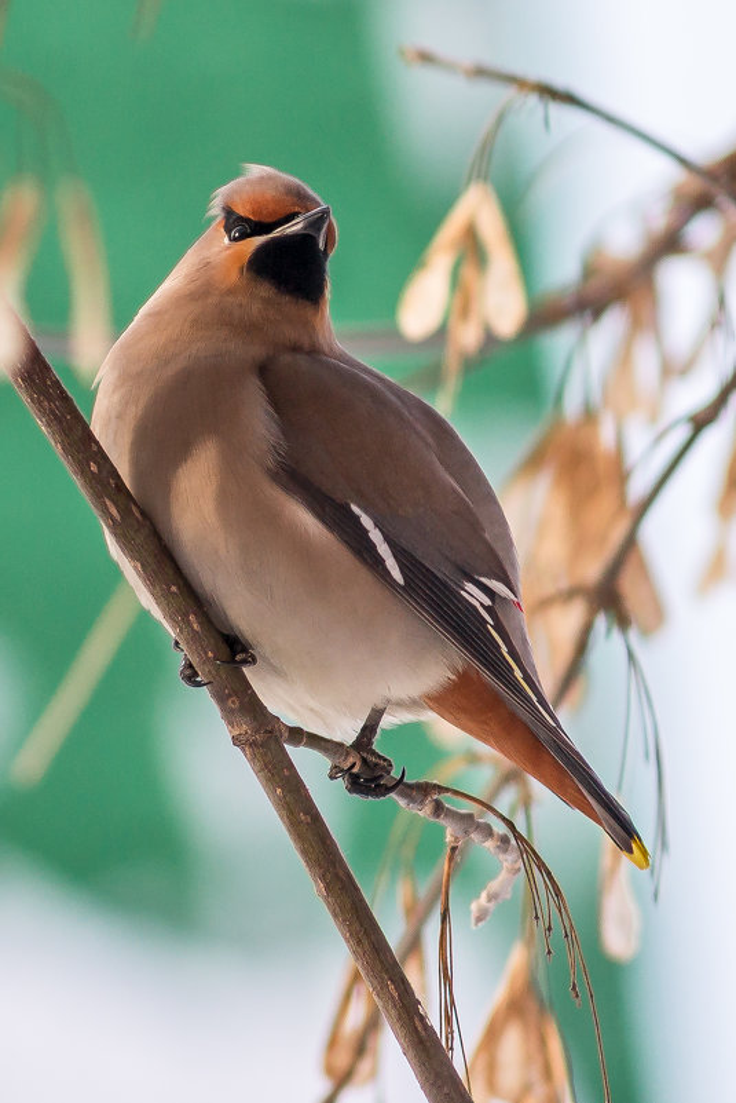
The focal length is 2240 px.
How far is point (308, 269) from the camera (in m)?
0.498
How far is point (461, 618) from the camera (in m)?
0.453
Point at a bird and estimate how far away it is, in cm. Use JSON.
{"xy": [323, 501], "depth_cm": 45.8}
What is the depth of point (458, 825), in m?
0.412
